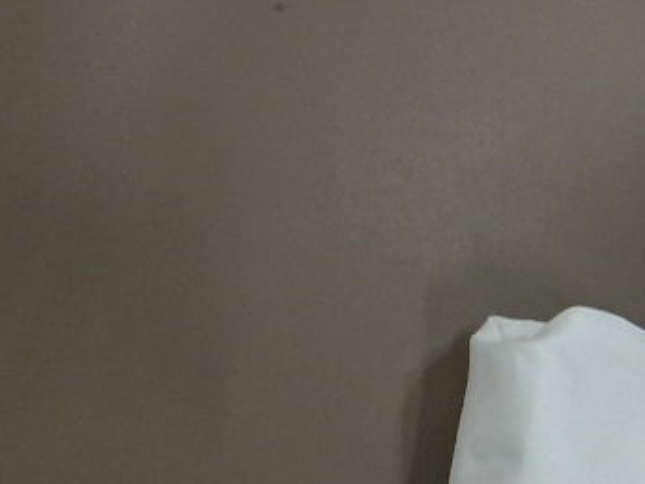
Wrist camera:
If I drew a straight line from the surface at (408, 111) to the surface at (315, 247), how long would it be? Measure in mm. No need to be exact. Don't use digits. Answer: sixty-six millimetres
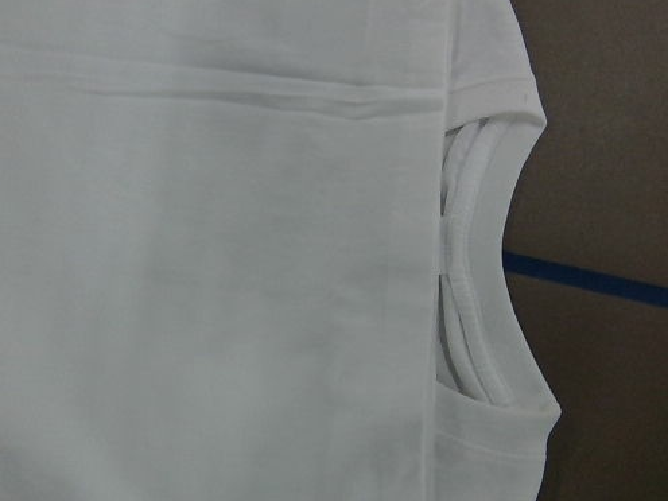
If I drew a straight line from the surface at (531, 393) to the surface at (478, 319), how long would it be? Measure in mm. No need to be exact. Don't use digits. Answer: forty-one millimetres
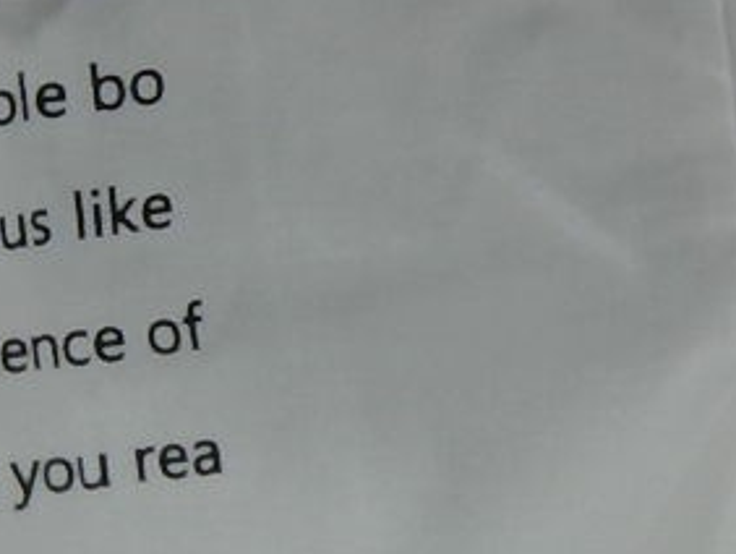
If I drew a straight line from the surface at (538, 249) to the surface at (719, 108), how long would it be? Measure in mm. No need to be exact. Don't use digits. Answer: thirty-nine millimetres
